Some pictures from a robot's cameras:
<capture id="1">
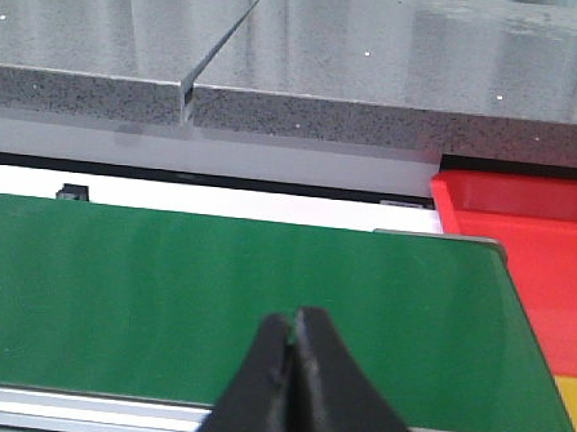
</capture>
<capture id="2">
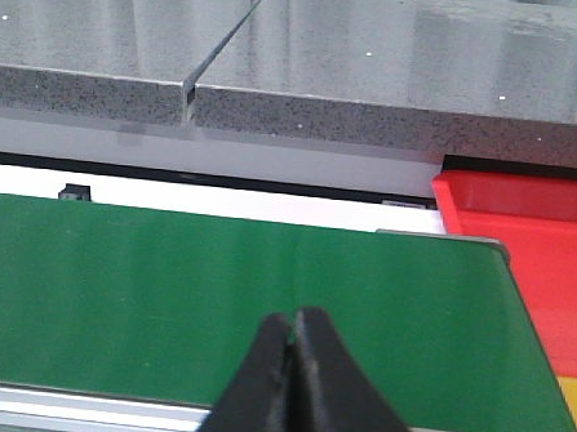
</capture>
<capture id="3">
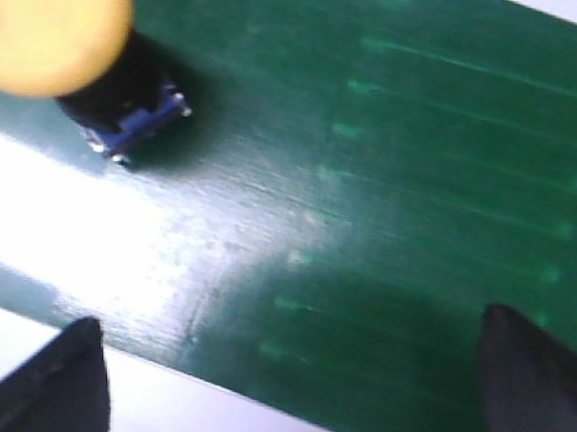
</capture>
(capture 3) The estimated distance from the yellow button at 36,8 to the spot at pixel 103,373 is 7.1 cm.
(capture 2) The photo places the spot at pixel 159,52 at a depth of 58.1 cm.
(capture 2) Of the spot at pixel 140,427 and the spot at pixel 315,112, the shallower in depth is the spot at pixel 140,427.
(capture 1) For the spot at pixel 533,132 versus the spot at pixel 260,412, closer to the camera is the spot at pixel 260,412.
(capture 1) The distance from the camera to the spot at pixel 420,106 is 50.0 cm.
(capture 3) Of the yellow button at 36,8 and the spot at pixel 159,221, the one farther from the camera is the spot at pixel 159,221.
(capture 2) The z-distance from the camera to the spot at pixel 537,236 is 51.3 cm.
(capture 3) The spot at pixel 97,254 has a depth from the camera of 19.3 cm.
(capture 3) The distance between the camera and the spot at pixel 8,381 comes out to 9.2 cm.
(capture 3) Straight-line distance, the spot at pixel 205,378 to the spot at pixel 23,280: 6.2 cm.
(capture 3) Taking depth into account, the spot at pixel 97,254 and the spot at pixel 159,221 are 2.1 cm apart.
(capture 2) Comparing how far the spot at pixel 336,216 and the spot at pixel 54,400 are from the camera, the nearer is the spot at pixel 54,400.
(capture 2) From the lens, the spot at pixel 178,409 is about 24.7 cm away.
